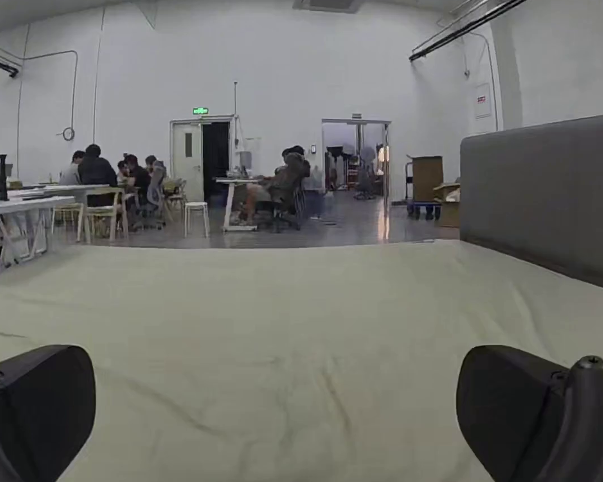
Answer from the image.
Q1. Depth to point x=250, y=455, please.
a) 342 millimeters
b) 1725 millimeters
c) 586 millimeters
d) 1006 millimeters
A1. a

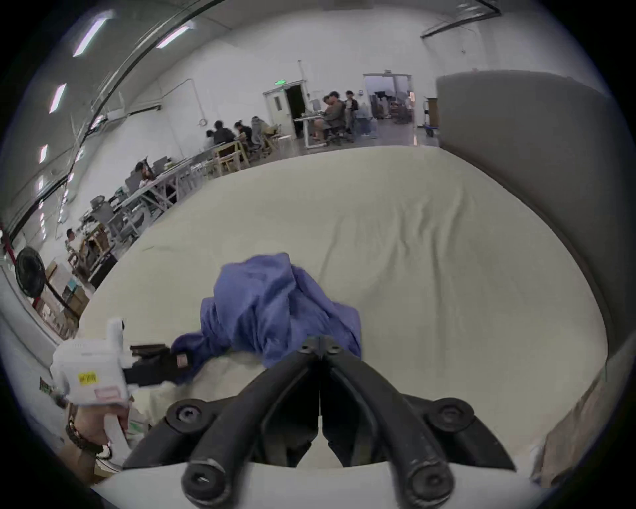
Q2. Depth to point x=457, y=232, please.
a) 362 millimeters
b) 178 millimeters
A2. a

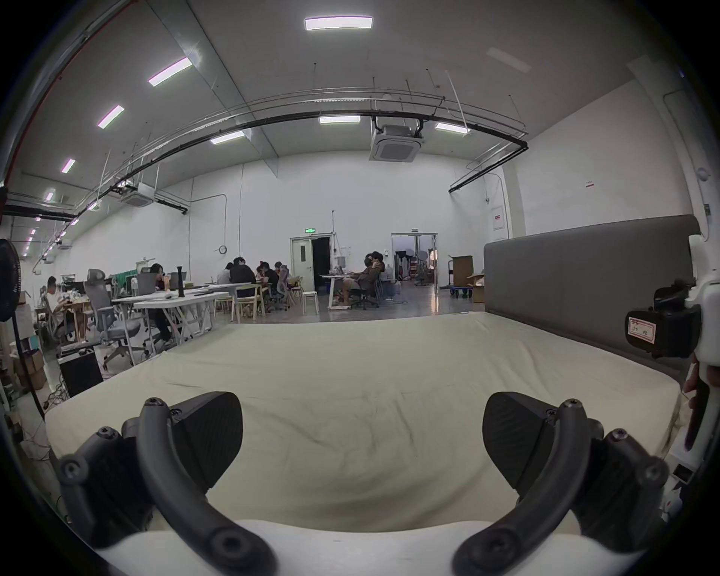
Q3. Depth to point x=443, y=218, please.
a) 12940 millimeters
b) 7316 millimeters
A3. b

